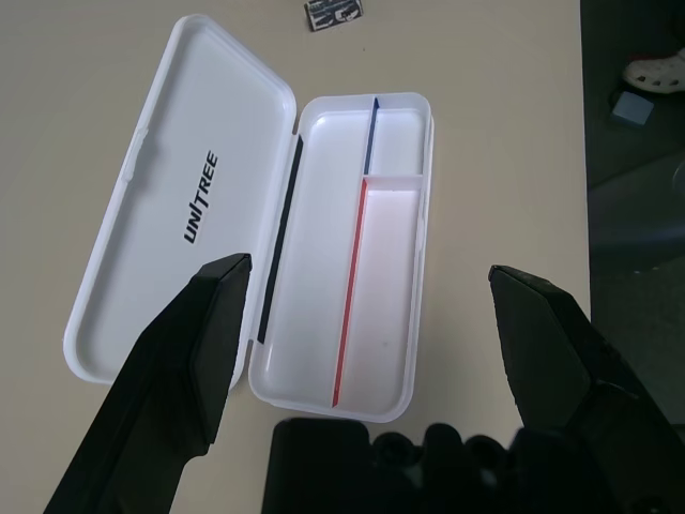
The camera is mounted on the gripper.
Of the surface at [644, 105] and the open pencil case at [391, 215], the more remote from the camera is the surface at [644, 105].
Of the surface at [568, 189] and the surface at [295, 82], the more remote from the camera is the surface at [295, 82].
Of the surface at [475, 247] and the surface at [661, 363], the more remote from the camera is the surface at [661, 363].
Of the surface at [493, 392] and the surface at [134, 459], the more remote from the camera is the surface at [493, 392].
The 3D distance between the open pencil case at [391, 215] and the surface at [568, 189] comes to 98 millimetres.
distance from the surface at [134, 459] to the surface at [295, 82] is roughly 283 millimetres
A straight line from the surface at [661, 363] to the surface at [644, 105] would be 605 millimetres long.
